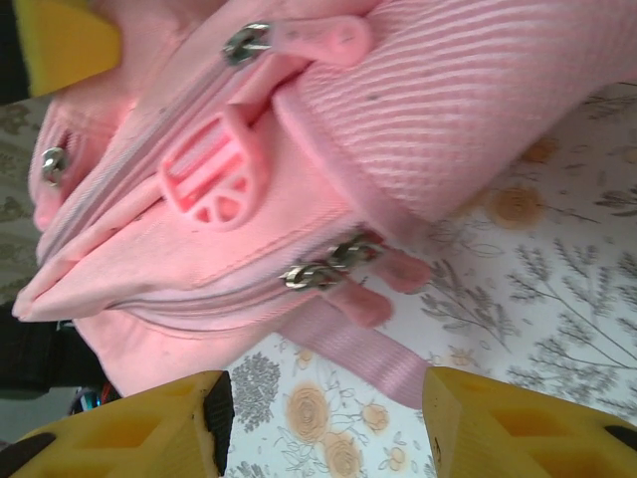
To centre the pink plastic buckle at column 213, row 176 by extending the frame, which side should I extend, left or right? Left.
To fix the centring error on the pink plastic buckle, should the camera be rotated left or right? Left.
